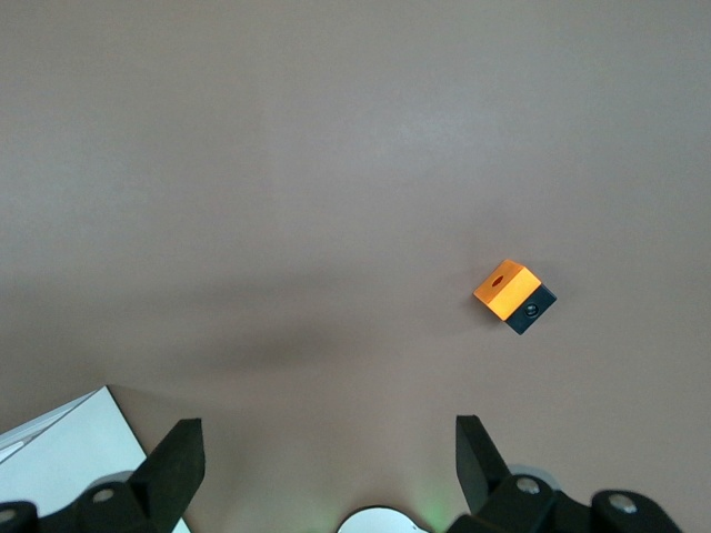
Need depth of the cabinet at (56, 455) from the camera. Maybe 52.7 cm.
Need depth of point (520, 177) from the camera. Maybe 61.8 cm.
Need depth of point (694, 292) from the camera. Maybe 64.6 cm.
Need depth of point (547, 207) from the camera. Maybe 62.5 cm.
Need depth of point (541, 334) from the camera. Maybe 66.0 cm.
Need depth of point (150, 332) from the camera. Maybe 65.9 cm.
